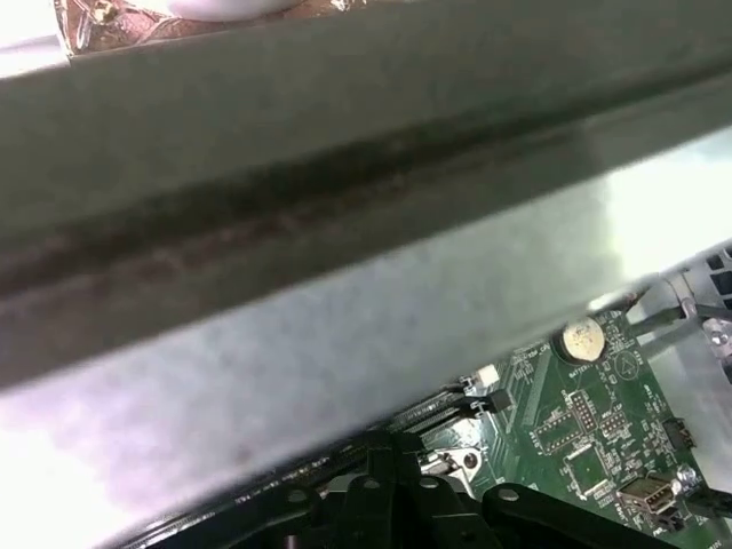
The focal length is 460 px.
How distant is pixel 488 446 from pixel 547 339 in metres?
0.051

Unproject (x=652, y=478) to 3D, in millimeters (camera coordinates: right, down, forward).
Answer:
(118, 81, 183)

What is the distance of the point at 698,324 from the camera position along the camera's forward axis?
0.741ft

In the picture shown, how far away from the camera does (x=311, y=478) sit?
156 millimetres

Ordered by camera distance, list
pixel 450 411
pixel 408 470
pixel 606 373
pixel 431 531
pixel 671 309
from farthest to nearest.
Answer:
pixel 671 309 → pixel 606 373 → pixel 450 411 → pixel 408 470 → pixel 431 531

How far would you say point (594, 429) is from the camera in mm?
186

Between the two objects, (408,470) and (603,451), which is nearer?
(408,470)

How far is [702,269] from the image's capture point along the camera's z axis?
227 millimetres

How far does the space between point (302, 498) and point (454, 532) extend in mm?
33

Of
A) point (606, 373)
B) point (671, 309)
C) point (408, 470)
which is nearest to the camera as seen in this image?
point (408, 470)

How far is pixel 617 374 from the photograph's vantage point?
194 mm

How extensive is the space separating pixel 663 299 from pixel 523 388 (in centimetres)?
10.4

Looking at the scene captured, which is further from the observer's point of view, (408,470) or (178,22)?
(178,22)

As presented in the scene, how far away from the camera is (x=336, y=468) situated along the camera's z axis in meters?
0.159

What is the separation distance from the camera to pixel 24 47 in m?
0.192

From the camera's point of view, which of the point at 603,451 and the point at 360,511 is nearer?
the point at 360,511

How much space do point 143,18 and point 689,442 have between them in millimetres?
296

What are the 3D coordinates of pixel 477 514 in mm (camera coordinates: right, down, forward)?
(24, 50, 95)

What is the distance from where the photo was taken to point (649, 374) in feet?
0.649

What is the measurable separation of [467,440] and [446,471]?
1.4 cm

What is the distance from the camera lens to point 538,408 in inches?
7.17

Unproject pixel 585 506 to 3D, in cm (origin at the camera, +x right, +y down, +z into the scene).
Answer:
(8.8, 9.0, 17.8)

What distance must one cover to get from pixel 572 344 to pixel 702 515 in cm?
9.0
